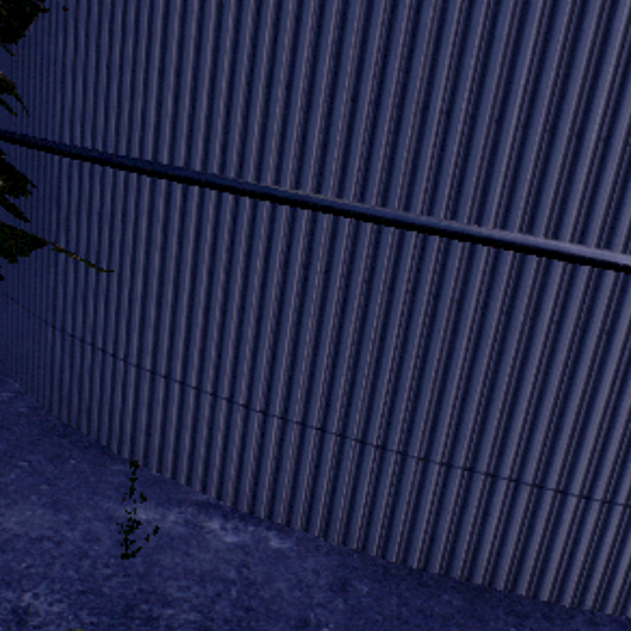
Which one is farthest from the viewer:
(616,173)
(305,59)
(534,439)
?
(305,59)

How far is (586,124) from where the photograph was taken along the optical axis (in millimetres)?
4843

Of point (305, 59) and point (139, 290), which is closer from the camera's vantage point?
point (305, 59)

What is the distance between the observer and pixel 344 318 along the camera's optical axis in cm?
561

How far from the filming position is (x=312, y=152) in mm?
5590

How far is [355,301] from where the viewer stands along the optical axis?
556 centimetres

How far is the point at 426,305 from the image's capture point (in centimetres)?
532

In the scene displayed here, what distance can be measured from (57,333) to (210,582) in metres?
3.74

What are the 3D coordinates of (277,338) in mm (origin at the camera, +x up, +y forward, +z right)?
(-225, 5883, -293)

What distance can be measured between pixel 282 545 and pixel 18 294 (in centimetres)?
474

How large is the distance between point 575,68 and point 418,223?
1469mm

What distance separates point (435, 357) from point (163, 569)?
8.62ft

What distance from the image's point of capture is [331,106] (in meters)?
5.49

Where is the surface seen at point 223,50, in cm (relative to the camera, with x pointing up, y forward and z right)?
(204, 594, -69)

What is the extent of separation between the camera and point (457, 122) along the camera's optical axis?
16.8ft

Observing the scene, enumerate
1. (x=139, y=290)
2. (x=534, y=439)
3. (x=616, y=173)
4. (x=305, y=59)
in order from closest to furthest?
(x=616, y=173) → (x=534, y=439) → (x=305, y=59) → (x=139, y=290)

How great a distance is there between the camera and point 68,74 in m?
7.25

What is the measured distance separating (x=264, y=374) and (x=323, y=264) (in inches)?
42.8

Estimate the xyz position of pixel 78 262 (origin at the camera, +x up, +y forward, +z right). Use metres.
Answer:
(0.47, 7.33, -2.33)

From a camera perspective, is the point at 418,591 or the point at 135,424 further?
the point at 135,424

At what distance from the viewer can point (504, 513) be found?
5.34 metres

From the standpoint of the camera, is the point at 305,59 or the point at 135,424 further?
the point at 135,424

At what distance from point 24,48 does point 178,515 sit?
526 centimetres
